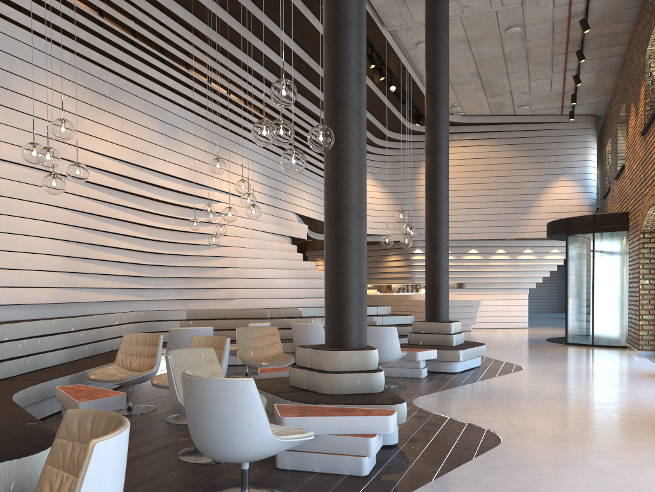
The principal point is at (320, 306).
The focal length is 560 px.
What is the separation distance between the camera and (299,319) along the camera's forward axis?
9959 mm

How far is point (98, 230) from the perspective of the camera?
7.22 metres

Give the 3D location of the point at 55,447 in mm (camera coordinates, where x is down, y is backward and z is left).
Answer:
(522, -2100, 989)

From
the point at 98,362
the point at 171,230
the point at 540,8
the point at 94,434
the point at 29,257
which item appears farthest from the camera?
the point at 540,8

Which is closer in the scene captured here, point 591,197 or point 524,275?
point 591,197

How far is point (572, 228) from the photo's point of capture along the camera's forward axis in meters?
12.2

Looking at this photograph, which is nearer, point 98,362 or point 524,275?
point 98,362

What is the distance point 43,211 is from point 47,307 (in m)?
1.10

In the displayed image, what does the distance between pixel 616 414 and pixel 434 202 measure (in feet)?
14.8

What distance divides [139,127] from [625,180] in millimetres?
9967

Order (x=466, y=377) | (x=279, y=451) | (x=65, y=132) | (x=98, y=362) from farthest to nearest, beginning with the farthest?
(x=466, y=377) → (x=98, y=362) → (x=65, y=132) → (x=279, y=451)

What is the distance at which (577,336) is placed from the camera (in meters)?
12.1

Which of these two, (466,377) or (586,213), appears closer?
(466,377)

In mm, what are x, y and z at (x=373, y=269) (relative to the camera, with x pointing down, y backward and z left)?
(-1243, -18613, -1726)

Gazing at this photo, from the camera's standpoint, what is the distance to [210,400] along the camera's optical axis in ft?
9.46

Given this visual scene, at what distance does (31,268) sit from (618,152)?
513 inches

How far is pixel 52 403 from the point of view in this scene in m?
5.53

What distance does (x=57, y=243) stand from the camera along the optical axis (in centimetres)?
635

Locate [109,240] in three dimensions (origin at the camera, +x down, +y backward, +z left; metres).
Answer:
(-0.86, -7.34, 2.76)

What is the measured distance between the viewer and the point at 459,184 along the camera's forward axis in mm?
16568

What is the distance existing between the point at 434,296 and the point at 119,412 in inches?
204

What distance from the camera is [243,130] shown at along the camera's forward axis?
1000cm

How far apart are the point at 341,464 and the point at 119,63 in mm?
6148
